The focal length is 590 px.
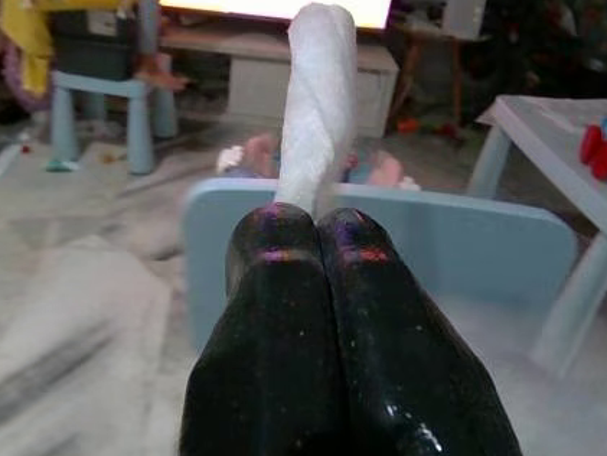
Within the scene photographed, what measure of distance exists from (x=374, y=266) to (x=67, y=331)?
1.22 meters

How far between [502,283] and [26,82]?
4.532 ft

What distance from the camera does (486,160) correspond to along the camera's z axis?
137.6 cm

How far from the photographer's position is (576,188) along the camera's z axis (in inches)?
41.14

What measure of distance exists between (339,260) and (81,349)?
117.0cm

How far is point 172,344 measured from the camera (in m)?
1.19

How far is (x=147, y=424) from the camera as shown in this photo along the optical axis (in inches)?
40.70

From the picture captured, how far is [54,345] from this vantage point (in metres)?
1.14

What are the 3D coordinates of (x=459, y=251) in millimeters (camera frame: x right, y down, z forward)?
(146, 21, 565)

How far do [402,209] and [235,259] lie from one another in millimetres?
470

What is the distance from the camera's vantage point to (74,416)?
1.02 meters

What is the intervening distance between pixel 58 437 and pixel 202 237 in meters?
0.65

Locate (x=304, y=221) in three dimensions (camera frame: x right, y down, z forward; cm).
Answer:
(0.0, -0.1, 9.5)

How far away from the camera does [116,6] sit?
140.8 cm

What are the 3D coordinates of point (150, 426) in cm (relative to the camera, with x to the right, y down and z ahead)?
(-26.8, 34.4, 103.2)

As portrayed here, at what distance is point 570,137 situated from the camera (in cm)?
119.0

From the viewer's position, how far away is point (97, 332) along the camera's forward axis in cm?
117.9
